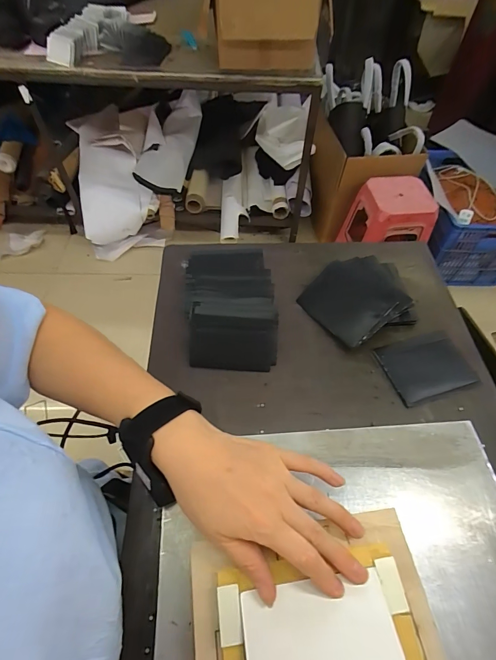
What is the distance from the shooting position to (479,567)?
0.964 feet

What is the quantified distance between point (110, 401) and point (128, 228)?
5.612 ft

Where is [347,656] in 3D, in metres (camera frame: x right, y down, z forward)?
(0.068, 0.225, 0.237)

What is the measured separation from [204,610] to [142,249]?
1.82 m

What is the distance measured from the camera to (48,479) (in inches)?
8.42

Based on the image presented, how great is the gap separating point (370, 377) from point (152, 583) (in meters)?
0.32

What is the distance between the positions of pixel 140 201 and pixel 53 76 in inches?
23.04

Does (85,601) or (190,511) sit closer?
(85,601)

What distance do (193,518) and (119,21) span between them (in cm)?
173.8

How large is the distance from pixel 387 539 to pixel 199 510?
0.17m

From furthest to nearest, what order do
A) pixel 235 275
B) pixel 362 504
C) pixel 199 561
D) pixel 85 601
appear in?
pixel 235 275
pixel 362 504
pixel 199 561
pixel 85 601

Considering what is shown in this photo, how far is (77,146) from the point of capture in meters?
1.78

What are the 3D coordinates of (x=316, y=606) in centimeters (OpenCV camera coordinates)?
(5.1, 20.5, 25.5)

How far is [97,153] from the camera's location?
1759 millimetres

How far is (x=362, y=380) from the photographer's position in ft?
1.39

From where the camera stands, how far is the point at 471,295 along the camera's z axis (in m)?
1.83

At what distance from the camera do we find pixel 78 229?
1.88 metres

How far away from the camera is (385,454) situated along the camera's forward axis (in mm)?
348

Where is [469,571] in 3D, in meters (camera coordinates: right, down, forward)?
(0.189, 0.206, 0.293)

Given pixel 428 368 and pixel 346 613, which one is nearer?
pixel 346 613

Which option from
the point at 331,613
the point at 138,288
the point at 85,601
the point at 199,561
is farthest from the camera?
the point at 138,288

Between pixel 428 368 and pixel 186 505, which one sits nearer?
pixel 186 505

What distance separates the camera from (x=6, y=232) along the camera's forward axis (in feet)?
6.20
